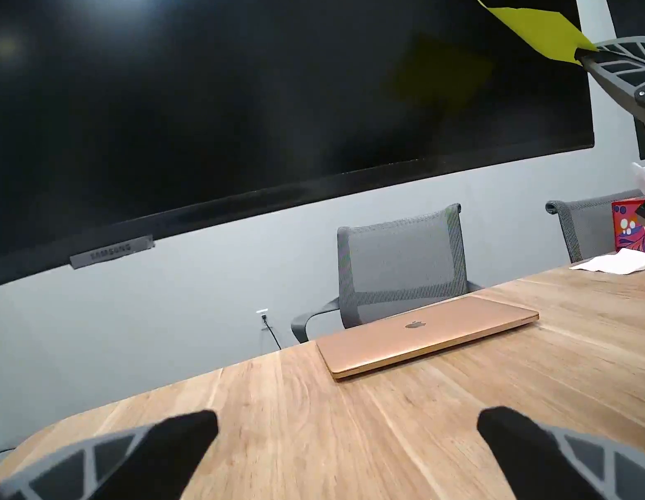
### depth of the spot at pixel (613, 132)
Along the camera's viewing axis, the spot at pixel (613, 132) is 217.3 cm out.

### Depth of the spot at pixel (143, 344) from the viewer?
The spot at pixel (143, 344) is at a depth of 240.8 cm.

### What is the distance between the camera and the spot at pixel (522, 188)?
Along the camera's viewing axis, the spot at pixel (522, 188) is 263.4 cm out.

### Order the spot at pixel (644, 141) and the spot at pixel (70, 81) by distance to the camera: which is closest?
In the depth comparison of the spot at pixel (644, 141) and the spot at pixel (70, 81), the closer one is the spot at pixel (70, 81).

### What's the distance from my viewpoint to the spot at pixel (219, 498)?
The distance between the lens and the spot at pixel (219, 498) is 30.1 cm.

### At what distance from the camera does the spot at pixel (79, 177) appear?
The distance between the lens and the spot at pixel (79, 177) is 21.7 cm.

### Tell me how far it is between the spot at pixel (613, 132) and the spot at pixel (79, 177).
As the crow flies, the spot at pixel (613, 132) to the spot at pixel (79, 177) is 276.0 cm.

